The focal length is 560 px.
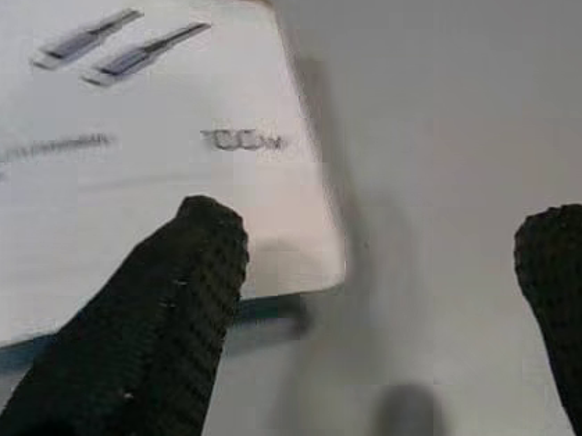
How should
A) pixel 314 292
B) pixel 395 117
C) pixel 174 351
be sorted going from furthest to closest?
pixel 395 117 > pixel 314 292 > pixel 174 351

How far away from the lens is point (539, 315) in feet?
0.315

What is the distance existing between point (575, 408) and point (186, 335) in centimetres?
5.8

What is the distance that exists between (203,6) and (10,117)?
0.071m

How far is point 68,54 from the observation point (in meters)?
0.166

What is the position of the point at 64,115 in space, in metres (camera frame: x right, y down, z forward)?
(-0.060, -0.027, 0.152)

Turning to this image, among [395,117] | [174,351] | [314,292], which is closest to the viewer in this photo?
[174,351]

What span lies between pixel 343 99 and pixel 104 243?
0.096 m

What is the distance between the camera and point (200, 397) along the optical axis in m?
0.081

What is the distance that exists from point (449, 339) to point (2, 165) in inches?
4.58

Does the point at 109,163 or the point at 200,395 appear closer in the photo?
the point at 200,395

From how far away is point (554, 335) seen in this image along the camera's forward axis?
0.089m

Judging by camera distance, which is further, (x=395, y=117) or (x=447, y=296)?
(x=395, y=117)

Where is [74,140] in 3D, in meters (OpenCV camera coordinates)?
(-0.055, -0.020, 0.148)

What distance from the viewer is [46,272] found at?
12.8 cm

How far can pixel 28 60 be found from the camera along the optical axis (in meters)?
0.165

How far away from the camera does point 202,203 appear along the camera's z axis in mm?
100

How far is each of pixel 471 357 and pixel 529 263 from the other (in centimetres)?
4.0

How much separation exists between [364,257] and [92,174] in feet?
0.234

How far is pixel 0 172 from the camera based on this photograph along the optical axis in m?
0.141

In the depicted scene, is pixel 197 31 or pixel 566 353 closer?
pixel 566 353

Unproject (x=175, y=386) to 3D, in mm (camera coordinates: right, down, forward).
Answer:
(-14, 20, 71)

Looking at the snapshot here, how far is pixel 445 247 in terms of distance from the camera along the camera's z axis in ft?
0.493
